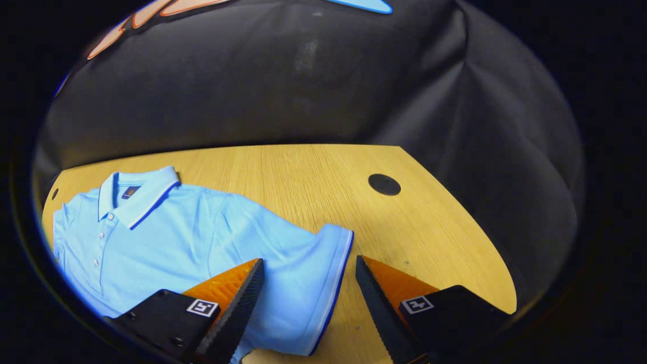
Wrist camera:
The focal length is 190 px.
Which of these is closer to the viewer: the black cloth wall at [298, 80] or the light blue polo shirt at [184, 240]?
the light blue polo shirt

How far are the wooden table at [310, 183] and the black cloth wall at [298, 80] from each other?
19.1 cm

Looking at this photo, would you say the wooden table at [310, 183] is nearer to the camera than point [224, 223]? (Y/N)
N

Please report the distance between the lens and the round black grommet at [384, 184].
26.3 cm

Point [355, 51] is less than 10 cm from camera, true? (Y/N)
N

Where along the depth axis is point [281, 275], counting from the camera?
12.9 cm

